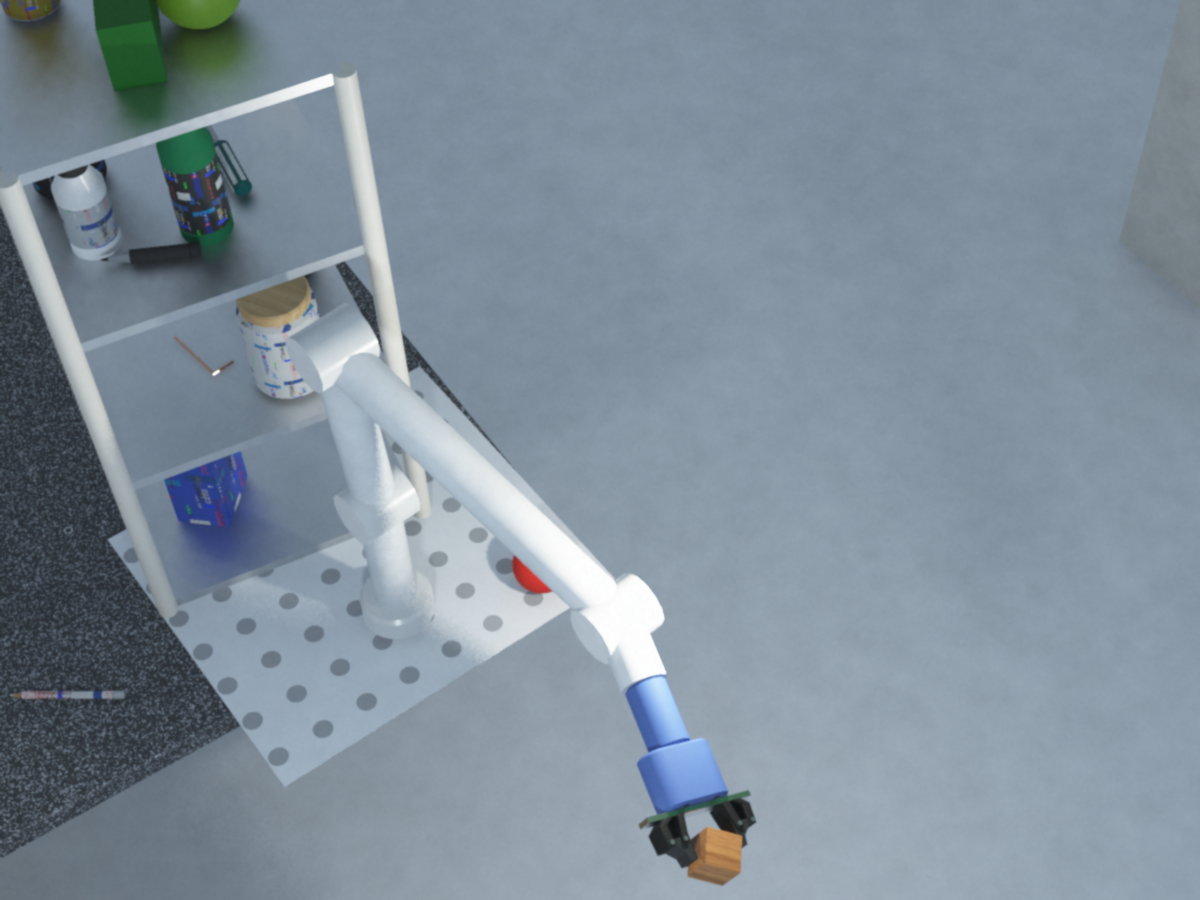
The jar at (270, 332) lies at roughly 1.91 m from the camera.
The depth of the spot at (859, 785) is 2.66 m.
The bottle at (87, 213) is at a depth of 1.79 m.
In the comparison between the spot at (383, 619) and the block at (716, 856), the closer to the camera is the block at (716, 856).
